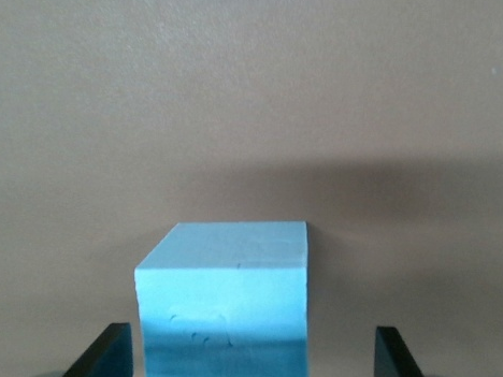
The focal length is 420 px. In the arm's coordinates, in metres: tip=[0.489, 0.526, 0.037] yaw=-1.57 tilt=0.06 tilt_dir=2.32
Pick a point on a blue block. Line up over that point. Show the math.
Blue block: pixel (226, 322)
Spot straight below the gripper: (256, 334)
Error right in the picture ~ -0.008 m
Error up in the picture ~ 0.018 m
Picture right, in the arm's axes = (cos(yaw), sin(yaw)) = (cos(-1.57), sin(-1.57)) = (0.001, -1.000)
Picture up, in the arm's axes = (-sin(yaw), cos(yaw)) = (1.000, 0.001)
Move = error right * picture right + error up * picture up = -0.008 * (0.001, -1.000) + 0.018 * (1.000, 0.001) = (0.018, 0.008) m
New position = tip + move = (0.489, 0.526) + (0.018, 0.008) = (0.507, 0.534) m
Length of the move = sqrt(0.018**2 + 0.008**2) = 0.01970 m
Lined up already (within 0.02 m)? 0.01970 < 0.02, so yes
